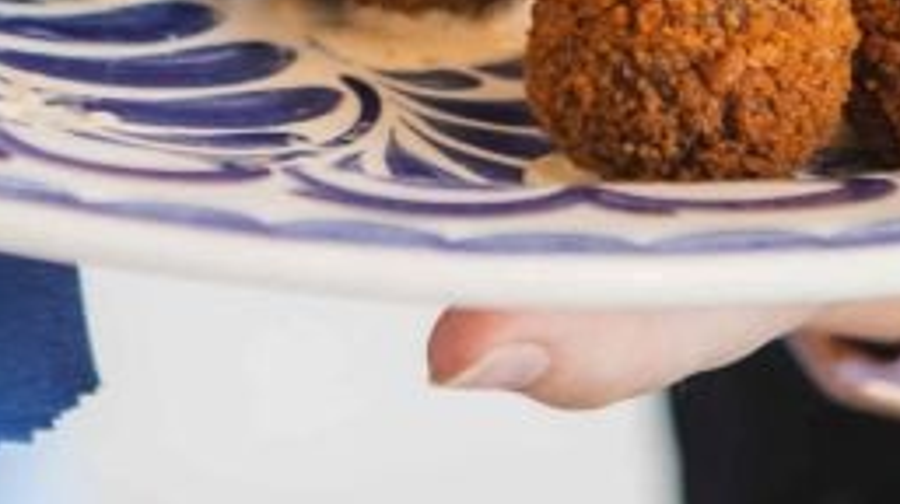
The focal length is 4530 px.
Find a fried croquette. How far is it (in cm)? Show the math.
Location: (684, 43)
Edge pixels: (534, 1), (845, 89)
Size in pixels = sqrt((845 - 534)**2 + (89 - 1)**2) = 323 px
True size ~ 4.3 cm
Distance from the camera = focal length * true size / size in pixels = 4530 * 4.3 / 323 = 60.3 cm
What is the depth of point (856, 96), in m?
0.624
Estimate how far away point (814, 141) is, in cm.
60.3
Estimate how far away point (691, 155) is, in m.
0.595
